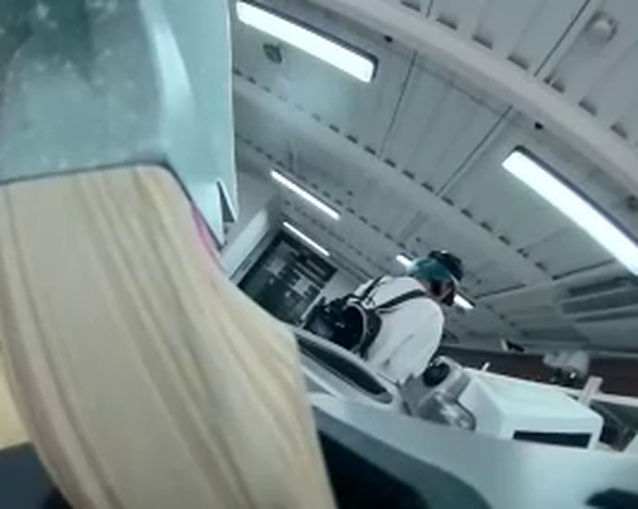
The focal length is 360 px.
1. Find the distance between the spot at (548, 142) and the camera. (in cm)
227cm
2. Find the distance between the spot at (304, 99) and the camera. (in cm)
379cm
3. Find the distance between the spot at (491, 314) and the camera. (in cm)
505cm
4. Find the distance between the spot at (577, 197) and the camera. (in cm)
198cm
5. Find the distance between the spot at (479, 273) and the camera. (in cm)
461cm
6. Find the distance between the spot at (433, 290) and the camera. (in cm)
164cm
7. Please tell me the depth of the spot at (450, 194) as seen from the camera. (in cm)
365cm
